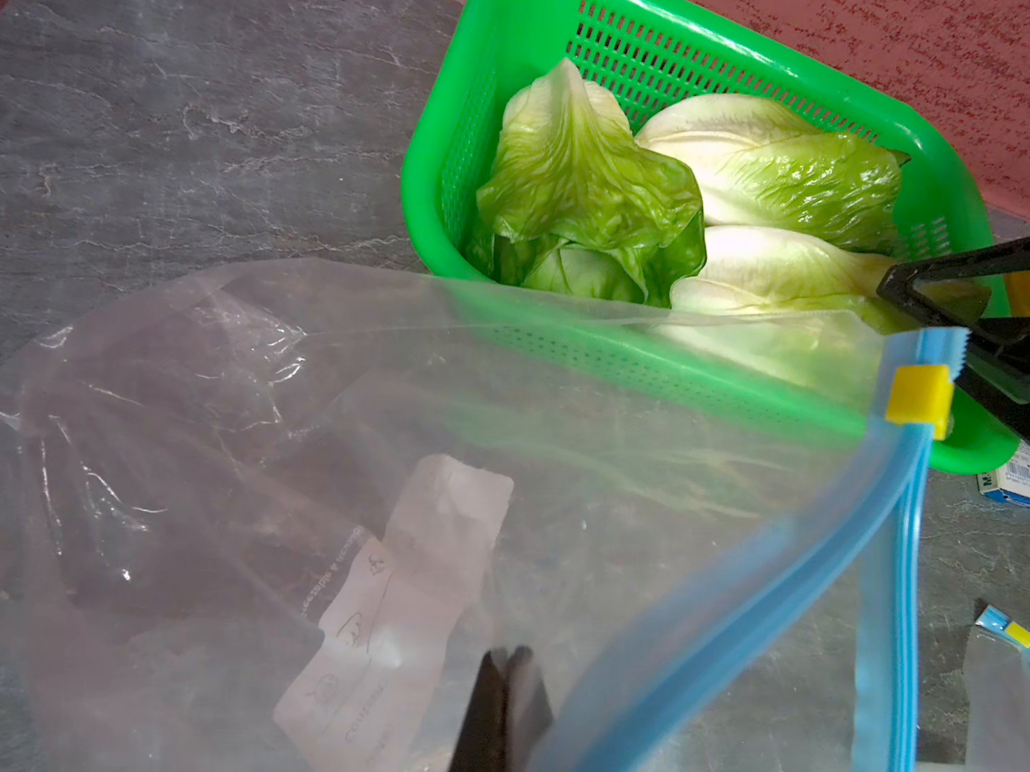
From where the camera stands, is the bagged cabbage near [590, 220] or the small box closer? bagged cabbage
Would the bagged cabbage near [590, 220] go between two walls 7.4 centimetres apart? Return a boolean. False
Determine the distance from the bagged cabbage near [590, 220] to the small box near [1014, 485]. [cm] 40.8
